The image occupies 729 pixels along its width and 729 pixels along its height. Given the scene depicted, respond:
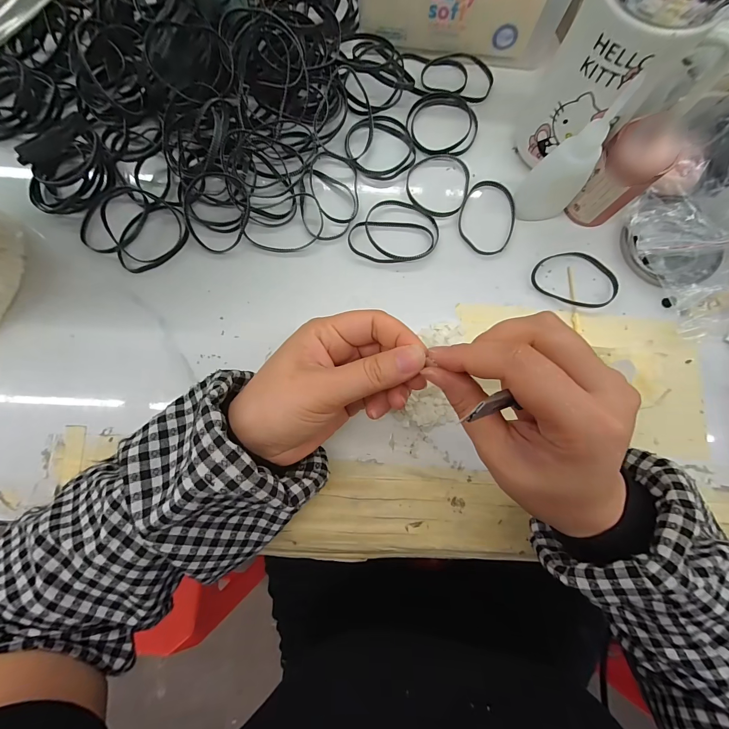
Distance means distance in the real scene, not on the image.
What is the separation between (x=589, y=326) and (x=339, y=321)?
0.714 feet

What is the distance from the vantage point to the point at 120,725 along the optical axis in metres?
0.814

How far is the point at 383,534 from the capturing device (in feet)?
0.798

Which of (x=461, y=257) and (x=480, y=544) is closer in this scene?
(x=480, y=544)

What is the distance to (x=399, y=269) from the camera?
0.914ft

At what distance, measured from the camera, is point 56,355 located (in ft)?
0.882

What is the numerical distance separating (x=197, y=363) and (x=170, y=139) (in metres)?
0.194

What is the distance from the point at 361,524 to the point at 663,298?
307mm

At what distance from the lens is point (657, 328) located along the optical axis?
0.265 meters

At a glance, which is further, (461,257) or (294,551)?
(461,257)

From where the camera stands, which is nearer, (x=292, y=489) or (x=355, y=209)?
(x=292, y=489)

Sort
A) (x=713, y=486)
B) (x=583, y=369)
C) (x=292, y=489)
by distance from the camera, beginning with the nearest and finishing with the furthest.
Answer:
(x=583, y=369) → (x=292, y=489) → (x=713, y=486)

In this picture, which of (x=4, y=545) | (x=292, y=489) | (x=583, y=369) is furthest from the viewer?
(x=4, y=545)

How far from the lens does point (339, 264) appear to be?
0.280 meters

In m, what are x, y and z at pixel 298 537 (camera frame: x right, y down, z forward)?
(-0.050, 0.131, 0.245)

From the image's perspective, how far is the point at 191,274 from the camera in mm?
279

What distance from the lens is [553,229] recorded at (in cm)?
28.4

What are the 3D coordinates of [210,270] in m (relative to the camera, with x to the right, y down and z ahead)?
(-0.133, -0.082, 0.280)

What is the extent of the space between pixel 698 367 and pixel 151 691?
138.2 centimetres

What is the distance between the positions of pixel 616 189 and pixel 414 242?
0.504 feet

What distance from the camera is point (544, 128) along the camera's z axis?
0.254 meters

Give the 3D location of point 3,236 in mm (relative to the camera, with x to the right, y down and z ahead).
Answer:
(-289, -103, 258)

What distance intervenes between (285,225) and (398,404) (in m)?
0.201
